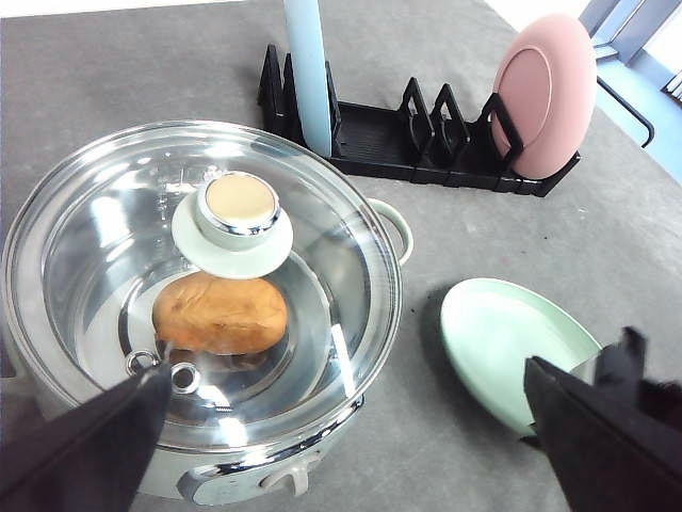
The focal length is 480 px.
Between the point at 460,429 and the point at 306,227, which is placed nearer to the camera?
the point at 306,227

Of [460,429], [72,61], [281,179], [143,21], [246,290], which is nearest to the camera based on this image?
[246,290]

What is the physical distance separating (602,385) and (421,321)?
21.1 cm

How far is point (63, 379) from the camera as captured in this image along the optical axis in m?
0.249

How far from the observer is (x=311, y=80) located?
1.465ft

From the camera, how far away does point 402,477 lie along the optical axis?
0.411 metres

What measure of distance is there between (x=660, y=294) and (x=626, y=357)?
15.95 inches

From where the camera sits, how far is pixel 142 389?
9.5cm

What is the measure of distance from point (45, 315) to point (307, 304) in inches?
8.07

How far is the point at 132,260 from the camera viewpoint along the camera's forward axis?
1.253ft

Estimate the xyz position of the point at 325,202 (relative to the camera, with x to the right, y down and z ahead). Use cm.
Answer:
(-2.4, -4.4, 39.7)

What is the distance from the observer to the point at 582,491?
8.6 cm

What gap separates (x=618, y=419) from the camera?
0.083 meters

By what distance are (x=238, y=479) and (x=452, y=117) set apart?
1.694 ft

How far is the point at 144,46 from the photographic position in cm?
61.5

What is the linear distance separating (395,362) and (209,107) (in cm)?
37.6

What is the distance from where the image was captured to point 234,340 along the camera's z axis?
34.6cm

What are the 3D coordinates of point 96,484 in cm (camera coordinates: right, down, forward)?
(-4.1, 3.7, 7.8)

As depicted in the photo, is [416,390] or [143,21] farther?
[143,21]

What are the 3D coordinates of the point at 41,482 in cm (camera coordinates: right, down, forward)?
(-4.5, 3.3, 6.9)

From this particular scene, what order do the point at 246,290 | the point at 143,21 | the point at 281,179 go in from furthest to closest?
the point at 143,21, the point at 281,179, the point at 246,290

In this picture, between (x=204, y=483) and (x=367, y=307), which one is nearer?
(x=204, y=483)

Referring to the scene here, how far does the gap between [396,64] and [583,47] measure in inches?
12.90
